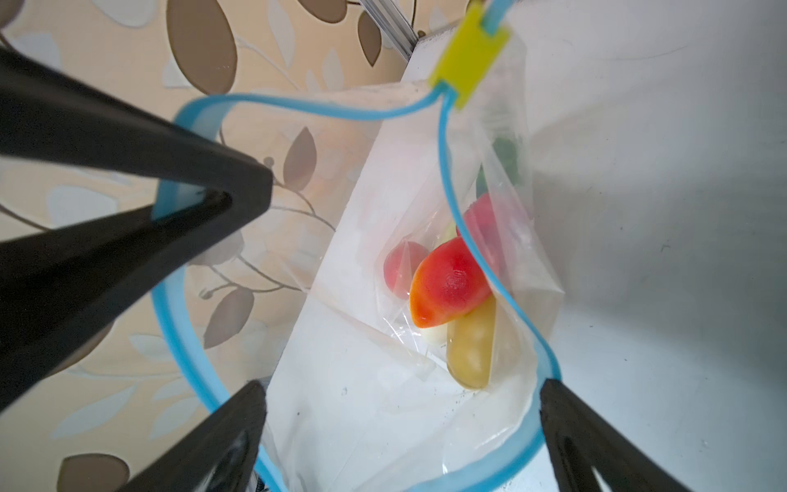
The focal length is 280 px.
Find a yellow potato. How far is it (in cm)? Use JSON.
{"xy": [470, 345], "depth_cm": 21.2}
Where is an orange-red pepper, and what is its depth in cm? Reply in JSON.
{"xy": [447, 283], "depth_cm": 20.5}
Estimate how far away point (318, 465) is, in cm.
34.6
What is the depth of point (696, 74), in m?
0.222
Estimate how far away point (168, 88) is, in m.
0.382
